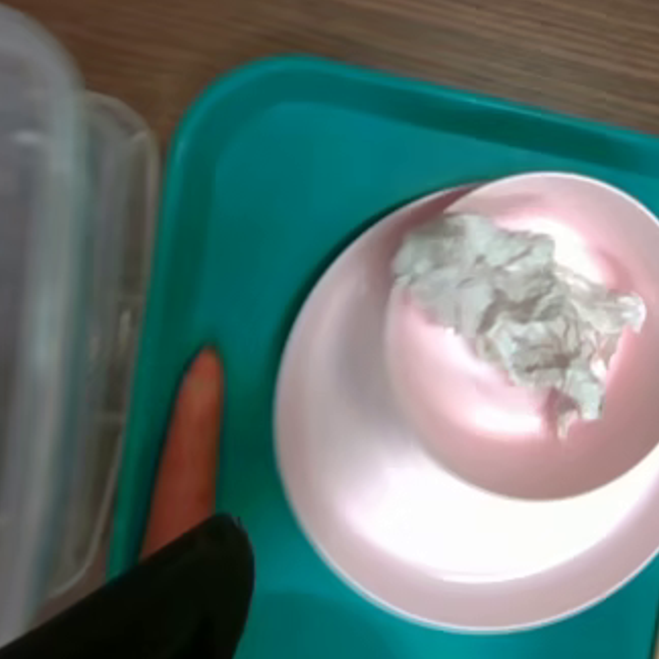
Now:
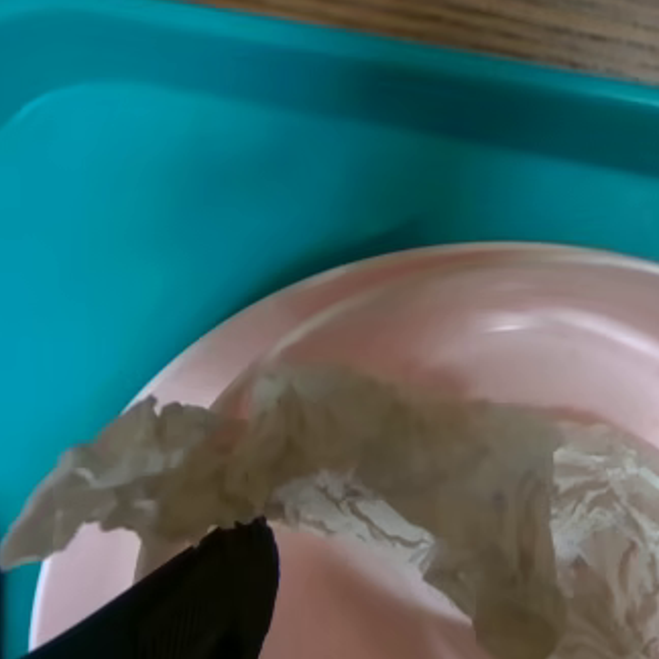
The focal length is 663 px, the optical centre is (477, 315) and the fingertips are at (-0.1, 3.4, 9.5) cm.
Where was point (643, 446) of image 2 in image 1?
[574, 272]
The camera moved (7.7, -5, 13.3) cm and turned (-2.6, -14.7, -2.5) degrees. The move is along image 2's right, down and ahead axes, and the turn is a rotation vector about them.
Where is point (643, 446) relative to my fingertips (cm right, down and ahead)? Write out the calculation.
In image 1: (574, 272)
Lens distortion: small
Without the rotation = (574, 272) rotated by (2.6, 14.7, 2.5) degrees = (762, 246)
Parallax in y = 246 - 446 = -200 px
Pixels from centre = 246 - 315 = -69 px
Depth = (focal length · move down - pixels from centre · move ahead) / parallax = (663 · (-5) - (-69) · 13.3) / (-200) = (-3315 - (-917.7)) / (-200) = -2397.3 / (-200) = 12.0 cm
Right of the camera = (x - centre x) · depth / focal length = (643 - 477) · 12.0 / 663 = 3.0 cm
Down from the camera = (y - centre y) · depth / focal length = (446 - 315) · 12.0 / 663 = 2.4 cm
Offset = (right, down, depth) - fingertips = (3.0, 2.4, 12.0) - (-0.1, 3.4, 9.5) = (3.1, -1.0, 2.5) cm
Would closing now pinch that exact spot? no
